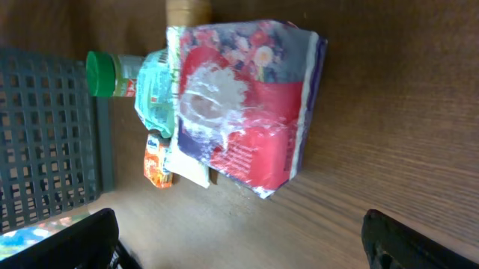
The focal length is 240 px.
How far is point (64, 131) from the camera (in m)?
0.527
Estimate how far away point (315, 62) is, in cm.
16.8
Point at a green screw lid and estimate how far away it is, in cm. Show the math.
Location: (100, 68)
Edges: (100, 52), (100, 96)
Apparent span = 96 - 52 = 44 px
True span ~ 6.3 cm
Depth = focal length * true span / apparent span = 240 * 6.3 / 44 = 34.4 cm
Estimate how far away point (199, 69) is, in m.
0.199
